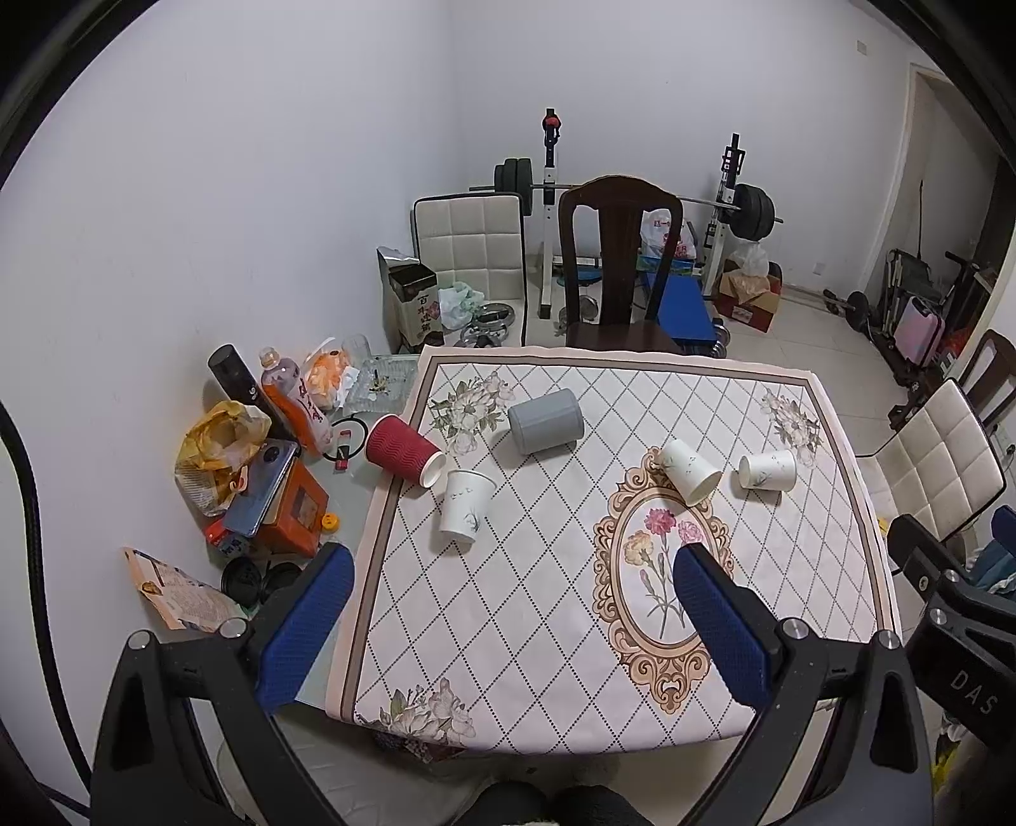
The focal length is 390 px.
Q1. Of the yellow bag at (227, 437) and the white paper cup at (686, 469), which is physically wider?
A1. yellow bag

Q2. Could you work out how the grey cup at (552, 420) must move to reach the red ribbed cup at (397, 445), in terms of the camera's left/right, up/down and forward/back? [cm] Count right and up and forward as positive.
A2. (-23.4, -3.8, -1.6)

Q3. Express, in the camera's frame, the shift needed to bring the red ribbed cup at (397, 445) to the location of the yellow bag at (227, 437): left/right, up/down, forward/back. [cm] Positive means right and up and forward.
A3. (-26.7, 1.2, -8.4)

Q4. Compared with 14cm, is the grey cup at (552, 420) narrower?
A4. Yes.

Q5. Please state how far the white paper cup at (686, 469) has to travel left/right, up/down and forward/back, in directions relative to the camera, to get to the grey cup at (552, 420). [cm] Use signs: + is right and up and forward.
A5. (-19.7, 7.3, 5.2)

